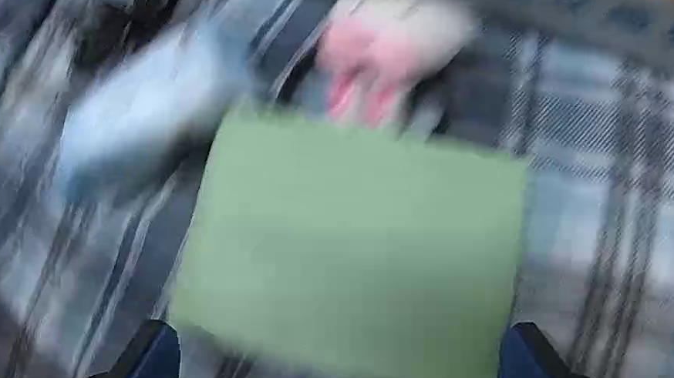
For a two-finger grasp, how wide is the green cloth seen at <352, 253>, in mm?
About 92 mm.
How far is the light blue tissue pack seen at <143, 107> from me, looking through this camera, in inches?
It's 5.7 in away.
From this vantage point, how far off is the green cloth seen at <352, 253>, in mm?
About 123 mm.
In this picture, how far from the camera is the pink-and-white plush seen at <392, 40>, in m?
I'd estimate 0.126 m.
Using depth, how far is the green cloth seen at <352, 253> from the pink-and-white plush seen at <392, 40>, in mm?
60 mm
